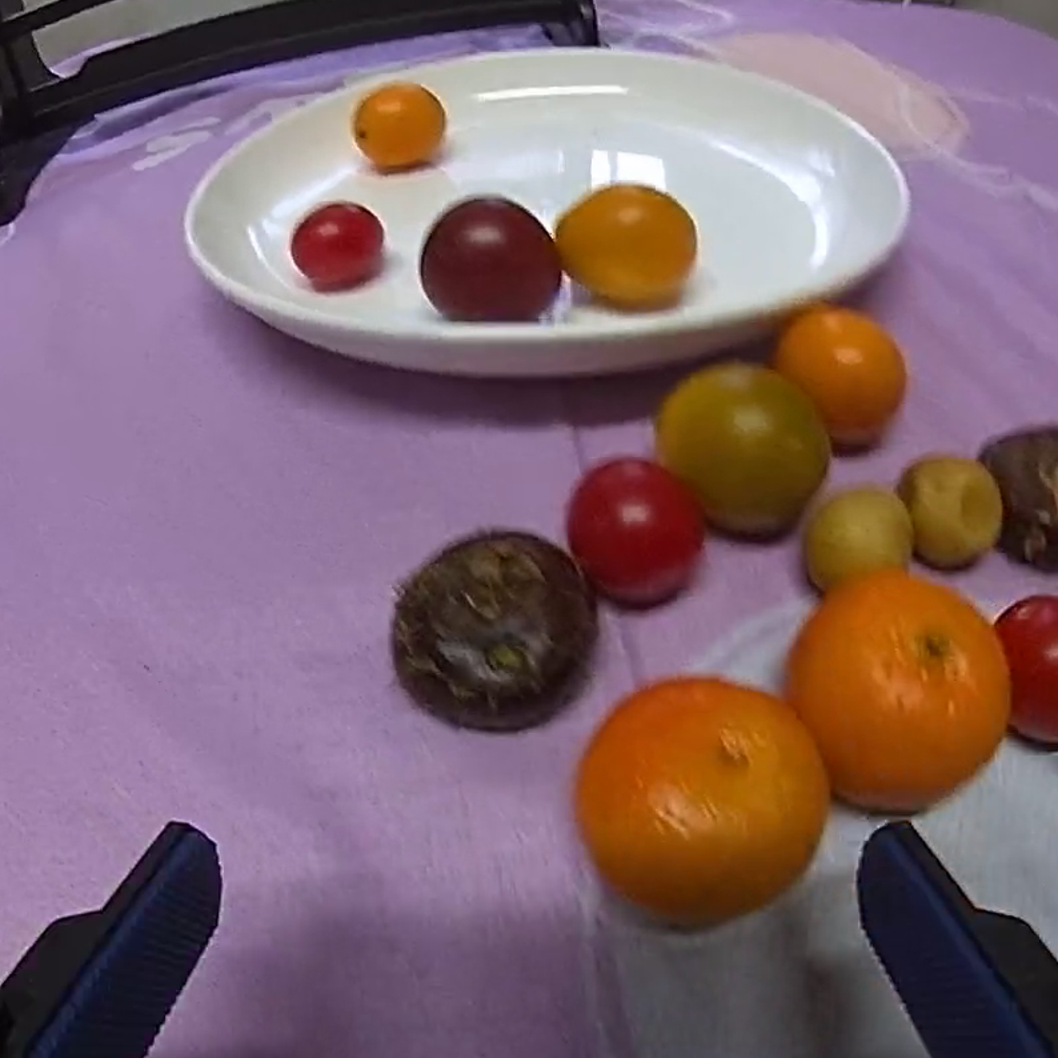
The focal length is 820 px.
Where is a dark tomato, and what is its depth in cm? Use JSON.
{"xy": [488, 257], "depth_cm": 20.2}
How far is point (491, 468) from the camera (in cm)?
20.7
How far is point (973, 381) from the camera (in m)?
0.22
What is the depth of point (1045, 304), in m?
0.25
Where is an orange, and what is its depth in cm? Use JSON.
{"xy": [704, 800], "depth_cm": 12.3}
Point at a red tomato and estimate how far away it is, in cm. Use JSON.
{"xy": [335, 247], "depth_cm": 23.5}
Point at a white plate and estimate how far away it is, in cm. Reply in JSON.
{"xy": [796, 180], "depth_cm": 28.3}
